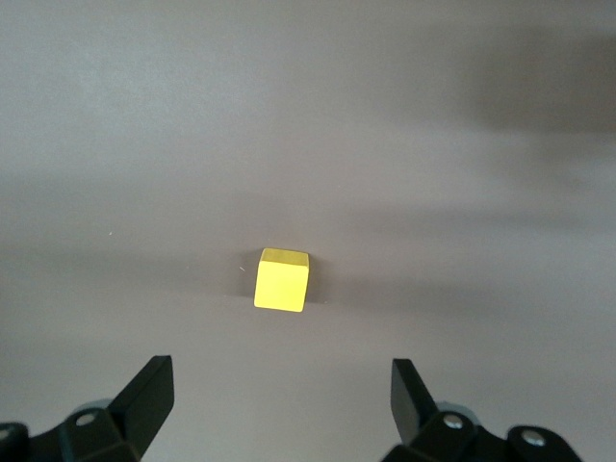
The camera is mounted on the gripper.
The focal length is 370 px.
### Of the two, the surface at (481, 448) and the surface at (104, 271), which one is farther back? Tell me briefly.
I think the surface at (104, 271).

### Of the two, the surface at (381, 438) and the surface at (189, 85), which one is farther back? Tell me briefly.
I think the surface at (381, 438).

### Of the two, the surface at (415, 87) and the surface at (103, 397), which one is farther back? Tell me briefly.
I think the surface at (103, 397).

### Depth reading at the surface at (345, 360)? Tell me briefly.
The surface at (345, 360) sits about 444mm away.

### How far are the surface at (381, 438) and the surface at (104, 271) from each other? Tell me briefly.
Just about 393mm.

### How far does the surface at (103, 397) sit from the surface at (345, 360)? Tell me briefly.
Best guess: 303mm.

